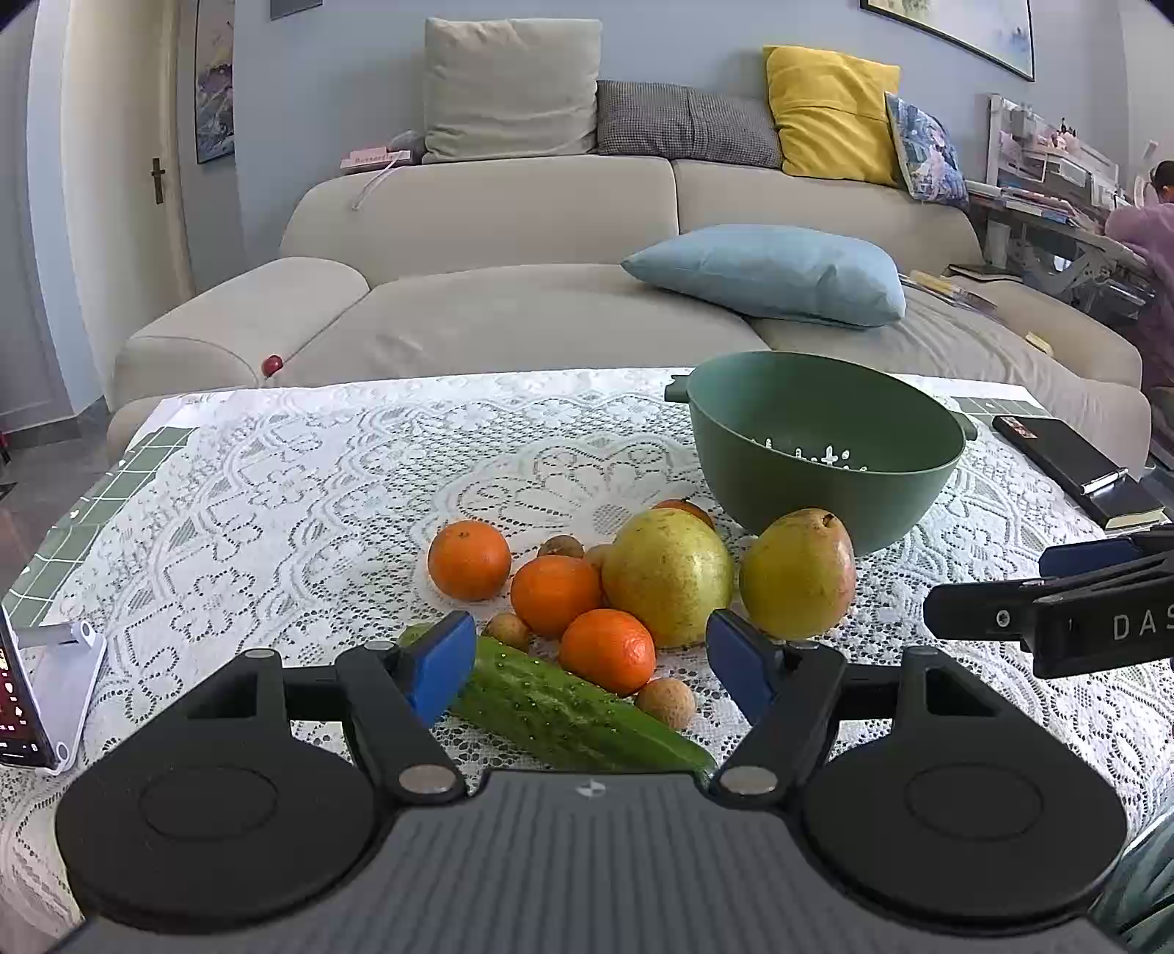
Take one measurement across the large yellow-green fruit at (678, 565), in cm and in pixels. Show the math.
Real size: about 5.5 cm
Endpoints: (634, 615), (711, 529)
Size in the image = sqrt((711 - 634)^2 + (615 - 529)^2) = 115 px
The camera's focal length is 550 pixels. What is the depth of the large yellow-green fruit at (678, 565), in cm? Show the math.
Distance = focal length * real size / size in the image = 550 * 5.5 / 115 = 26.3 cm
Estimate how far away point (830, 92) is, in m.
1.08
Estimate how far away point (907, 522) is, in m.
0.29
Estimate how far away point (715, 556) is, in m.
0.25
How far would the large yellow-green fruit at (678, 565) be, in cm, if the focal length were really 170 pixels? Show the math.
Distance = focal length * real size / size in the image = 170 * 5.5 / 115 = 8.1 cm
